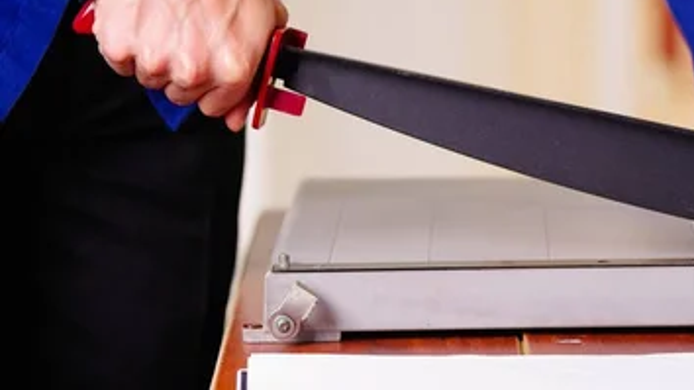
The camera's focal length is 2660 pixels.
Taking its longest dimension, the handle grip measures about 0.13m.
The range from the camera to the handle grip is 1.37m.
